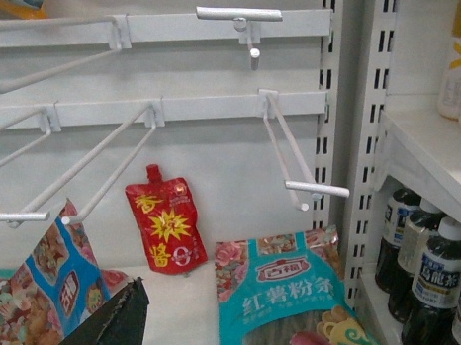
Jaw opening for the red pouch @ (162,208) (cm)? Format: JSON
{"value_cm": 9.0}
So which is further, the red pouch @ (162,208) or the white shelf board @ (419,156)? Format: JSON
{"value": "red pouch"}
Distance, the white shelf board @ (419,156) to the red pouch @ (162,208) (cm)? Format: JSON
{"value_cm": 36.2}
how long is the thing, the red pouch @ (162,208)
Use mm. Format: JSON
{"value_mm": 175}
